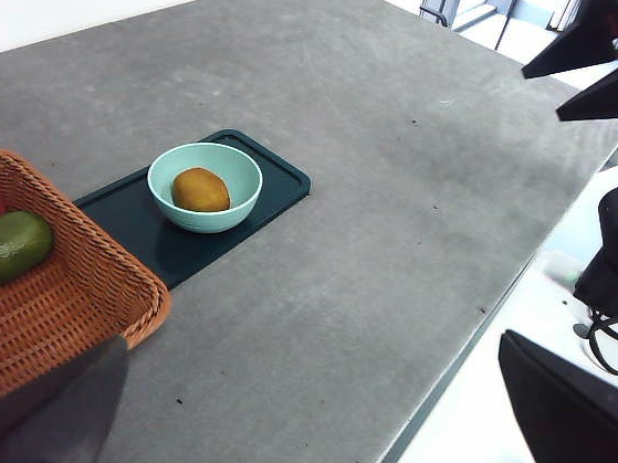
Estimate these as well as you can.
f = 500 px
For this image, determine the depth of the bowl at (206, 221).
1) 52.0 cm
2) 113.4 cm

1) 52.0 cm

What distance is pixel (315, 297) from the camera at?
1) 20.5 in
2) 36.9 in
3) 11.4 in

1) 20.5 in

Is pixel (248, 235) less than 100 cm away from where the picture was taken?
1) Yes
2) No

1) Yes

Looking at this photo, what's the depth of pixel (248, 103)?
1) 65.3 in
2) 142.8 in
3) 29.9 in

3) 29.9 in

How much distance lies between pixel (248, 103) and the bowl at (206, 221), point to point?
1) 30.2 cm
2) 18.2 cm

1) 30.2 cm

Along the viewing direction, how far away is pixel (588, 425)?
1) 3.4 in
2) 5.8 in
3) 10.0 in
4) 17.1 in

1) 3.4 in

